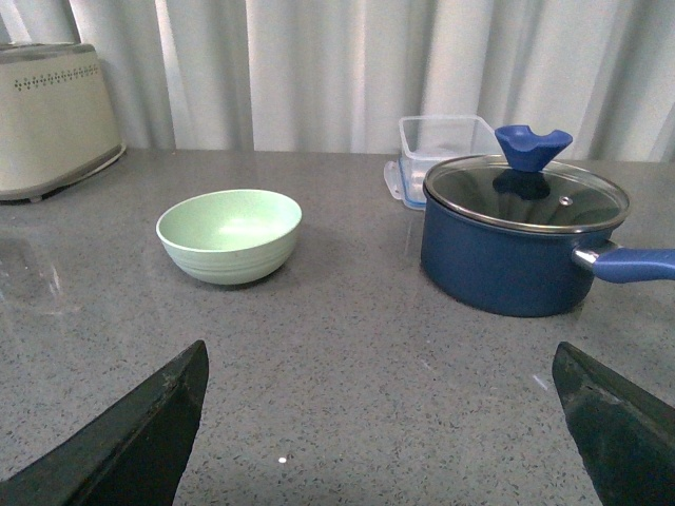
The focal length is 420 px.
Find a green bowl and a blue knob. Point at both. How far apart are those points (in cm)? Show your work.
Green bowl: pixel (230, 236), depth ≈ 44.9 cm
Blue knob: pixel (528, 152), depth ≈ 33.6 cm
Difference across the image ≈ 27.6 cm
Depth difference = 44.9 - 33.6 = 11.3 cm
Straight-line distance = √(difference across the image² + depth difference²) = √(27.6² + 11.3²) = 29.8 cm
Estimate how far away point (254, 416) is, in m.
0.27
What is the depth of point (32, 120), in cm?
53.7
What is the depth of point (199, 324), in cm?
34.8
